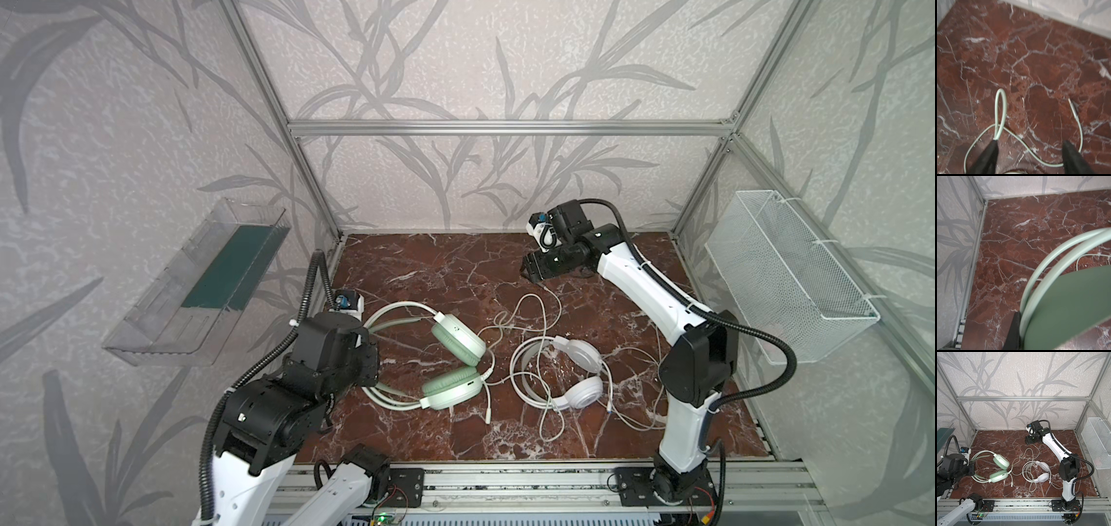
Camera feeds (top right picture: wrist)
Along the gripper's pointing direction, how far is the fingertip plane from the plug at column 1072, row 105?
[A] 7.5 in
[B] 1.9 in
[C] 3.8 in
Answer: A
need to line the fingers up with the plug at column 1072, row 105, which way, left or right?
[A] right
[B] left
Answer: A
